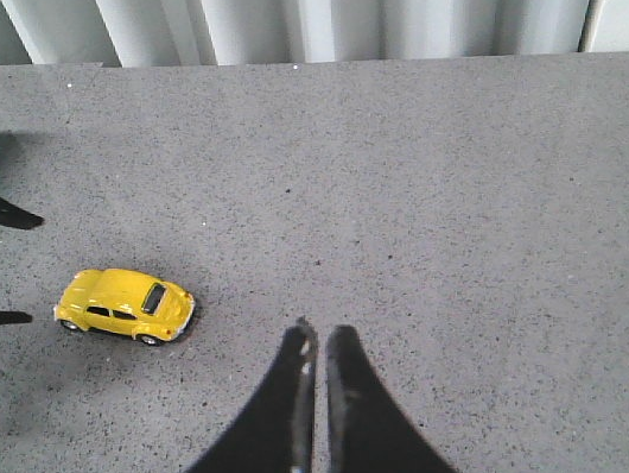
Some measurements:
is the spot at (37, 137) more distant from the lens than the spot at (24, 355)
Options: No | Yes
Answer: Yes
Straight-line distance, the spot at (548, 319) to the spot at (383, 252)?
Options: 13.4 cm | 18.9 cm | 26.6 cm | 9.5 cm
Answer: 13.4 cm
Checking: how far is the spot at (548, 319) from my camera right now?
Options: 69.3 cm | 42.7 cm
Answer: 42.7 cm
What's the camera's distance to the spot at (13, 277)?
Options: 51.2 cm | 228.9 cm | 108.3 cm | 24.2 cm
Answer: 51.2 cm
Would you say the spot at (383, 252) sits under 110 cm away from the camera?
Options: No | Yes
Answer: Yes
